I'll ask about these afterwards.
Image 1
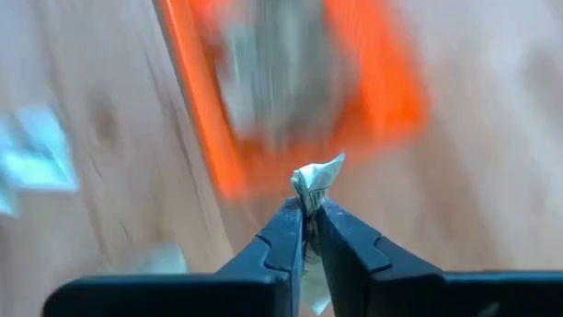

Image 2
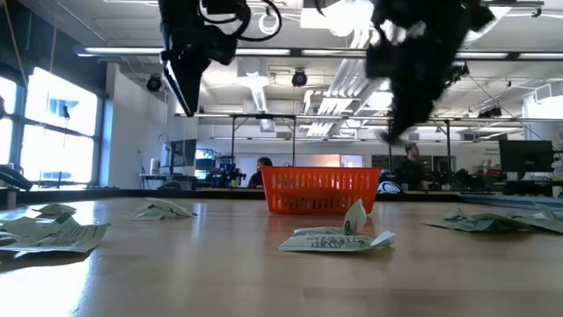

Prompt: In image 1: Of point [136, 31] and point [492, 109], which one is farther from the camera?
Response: point [136, 31]

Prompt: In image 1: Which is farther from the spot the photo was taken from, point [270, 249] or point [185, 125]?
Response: point [185, 125]

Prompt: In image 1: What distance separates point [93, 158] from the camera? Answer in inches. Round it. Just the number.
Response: 9

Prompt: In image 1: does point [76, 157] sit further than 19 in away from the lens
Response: No.

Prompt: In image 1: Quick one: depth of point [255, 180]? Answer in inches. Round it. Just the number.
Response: 8

